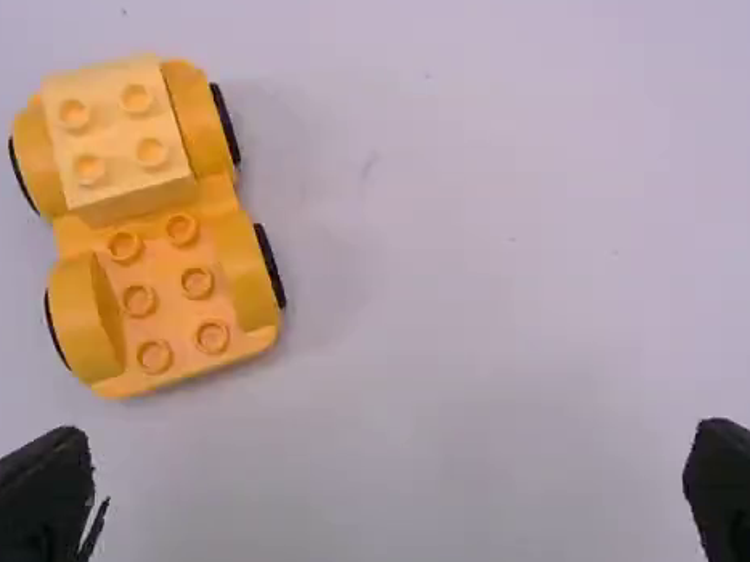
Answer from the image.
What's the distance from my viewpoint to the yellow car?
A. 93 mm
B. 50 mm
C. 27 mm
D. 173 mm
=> D
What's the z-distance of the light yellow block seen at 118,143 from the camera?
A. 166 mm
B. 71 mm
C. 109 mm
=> A
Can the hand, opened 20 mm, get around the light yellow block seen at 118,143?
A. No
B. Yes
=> A
